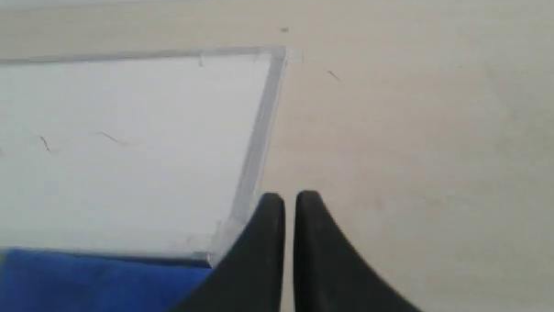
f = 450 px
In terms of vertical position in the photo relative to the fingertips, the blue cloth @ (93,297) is further down.
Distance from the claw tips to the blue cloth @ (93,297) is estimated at 21.0 cm.
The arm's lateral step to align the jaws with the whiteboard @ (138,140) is 14.5 cm to the left.
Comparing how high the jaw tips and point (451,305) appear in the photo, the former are higher.
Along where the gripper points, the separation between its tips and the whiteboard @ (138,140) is 30.0 cm.
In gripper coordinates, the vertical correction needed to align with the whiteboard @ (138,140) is 11.6 cm down.
